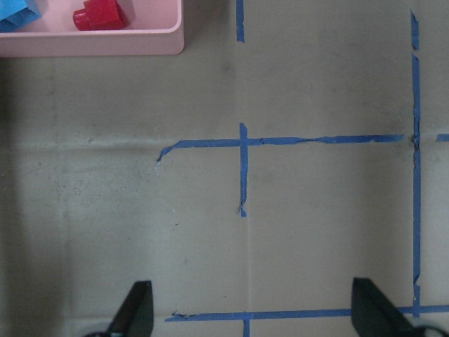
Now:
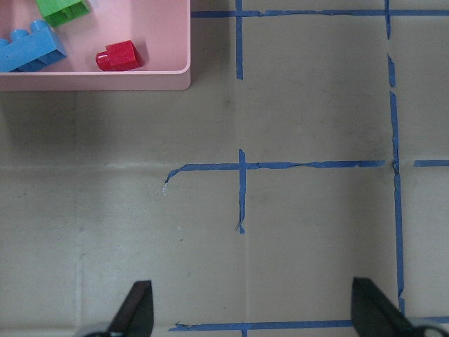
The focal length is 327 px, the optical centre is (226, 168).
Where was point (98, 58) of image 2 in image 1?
[75, 17]
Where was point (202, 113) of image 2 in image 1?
[197, 82]
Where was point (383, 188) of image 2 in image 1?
[401, 166]
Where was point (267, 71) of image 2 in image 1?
[272, 32]
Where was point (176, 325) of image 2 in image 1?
[172, 315]
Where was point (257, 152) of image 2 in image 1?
[260, 126]
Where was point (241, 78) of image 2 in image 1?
[242, 40]
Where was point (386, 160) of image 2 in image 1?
[406, 134]
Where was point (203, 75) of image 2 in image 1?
[198, 37]
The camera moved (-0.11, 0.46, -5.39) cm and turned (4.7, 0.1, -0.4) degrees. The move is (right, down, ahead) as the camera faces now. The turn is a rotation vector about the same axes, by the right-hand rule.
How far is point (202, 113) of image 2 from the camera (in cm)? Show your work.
In image 1: (197, 82)
Lens distortion: small
With the camera's turn undone = (197, 82) rotated by (-4.7, -0.1, 0.4) degrees = (197, 110)
Parallax in x = 197 - 202 = -5 px, too small to triangulate
Depth: about 50.3 cm
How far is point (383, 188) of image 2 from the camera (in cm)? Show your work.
In image 1: (401, 166)
Lens distortion: small
With the camera's turn undone = (401, 166) rotated by (-4.7, -0.1, 0.4) degrees = (401, 194)
Parallax in x = 401 - 383 = 18 px
Pixels from centre = 401 - 226 = 175 px
Depth = (focal length * move right - pixels from centre * move ahead) / parallax = (327 * (-0.11) - 175 * (-5.39)) / 18 = (-35.97 - (-943.25)) / 18 = 907.28 / 18 = 50.4 cm
